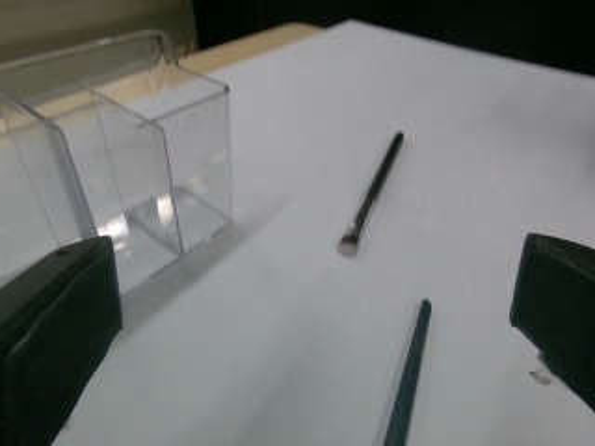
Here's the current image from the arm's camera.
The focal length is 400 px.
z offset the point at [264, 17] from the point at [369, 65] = 97 cm
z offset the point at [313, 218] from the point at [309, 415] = 9 cm
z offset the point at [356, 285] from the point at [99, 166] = 7 cm
